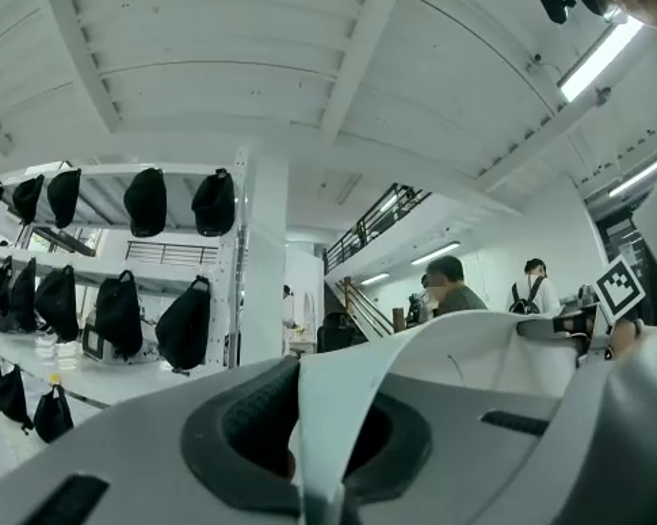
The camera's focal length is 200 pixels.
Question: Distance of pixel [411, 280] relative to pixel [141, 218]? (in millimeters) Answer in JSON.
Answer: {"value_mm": 5213}

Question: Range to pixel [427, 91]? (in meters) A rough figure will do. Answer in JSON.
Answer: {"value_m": 1.25}

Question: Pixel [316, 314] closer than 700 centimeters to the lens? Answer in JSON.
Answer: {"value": true}

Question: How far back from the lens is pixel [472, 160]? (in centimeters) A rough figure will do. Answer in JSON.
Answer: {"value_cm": 195}

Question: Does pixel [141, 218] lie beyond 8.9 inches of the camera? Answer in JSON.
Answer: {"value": true}

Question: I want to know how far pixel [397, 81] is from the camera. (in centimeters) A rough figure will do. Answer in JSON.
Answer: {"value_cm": 119}

